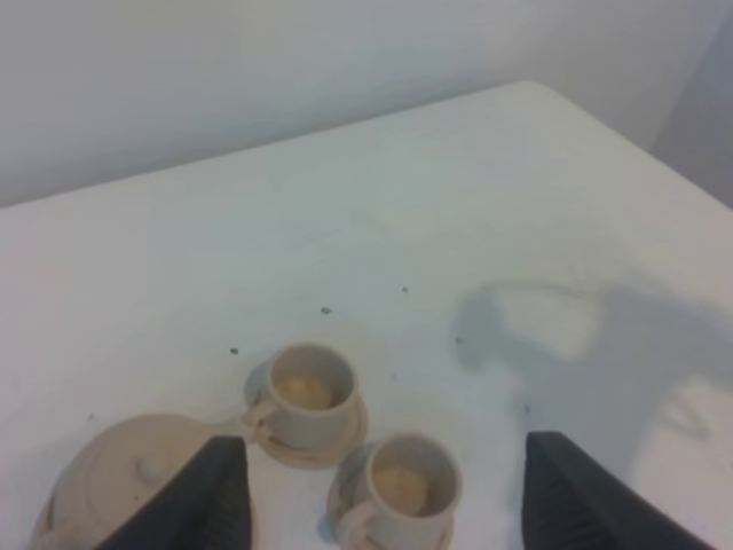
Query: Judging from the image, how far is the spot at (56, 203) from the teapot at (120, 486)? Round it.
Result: approximately 0.28 m
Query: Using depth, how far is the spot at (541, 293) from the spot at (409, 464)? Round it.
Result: approximately 0.20 m
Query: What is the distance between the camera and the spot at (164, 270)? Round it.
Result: approximately 0.50 m
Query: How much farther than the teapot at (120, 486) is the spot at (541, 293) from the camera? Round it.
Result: approximately 0.24 m
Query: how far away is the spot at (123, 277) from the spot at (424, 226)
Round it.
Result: approximately 0.24 m
